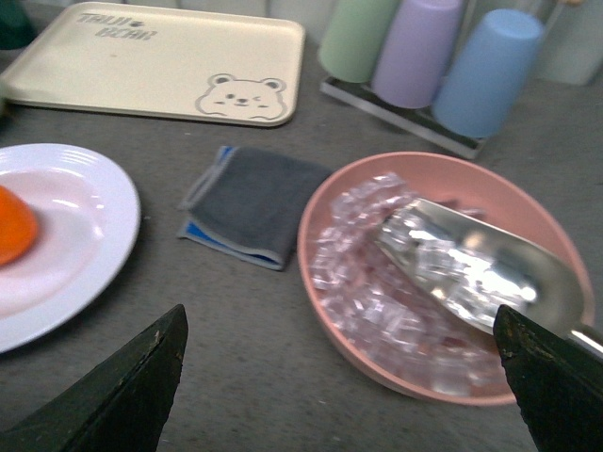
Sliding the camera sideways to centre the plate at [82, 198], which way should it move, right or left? Left.
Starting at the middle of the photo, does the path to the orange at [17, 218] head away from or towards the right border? Away from.
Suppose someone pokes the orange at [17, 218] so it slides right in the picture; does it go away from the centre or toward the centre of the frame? Toward the centre.
